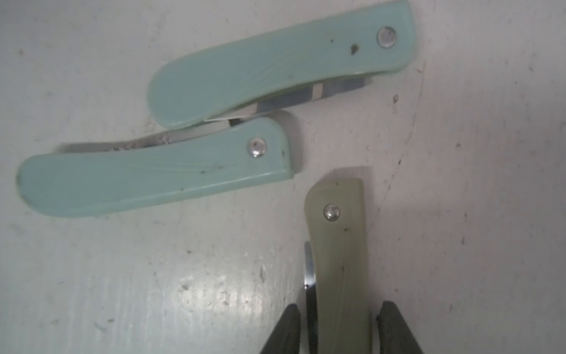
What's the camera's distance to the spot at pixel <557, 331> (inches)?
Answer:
3 in.
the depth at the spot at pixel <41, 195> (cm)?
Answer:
11 cm or so.
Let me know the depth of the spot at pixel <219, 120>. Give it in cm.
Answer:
Around 10 cm.
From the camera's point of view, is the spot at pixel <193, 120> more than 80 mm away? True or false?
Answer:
True
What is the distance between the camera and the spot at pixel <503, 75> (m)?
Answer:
Close to 0.08 m.
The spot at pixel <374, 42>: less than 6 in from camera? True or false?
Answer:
True
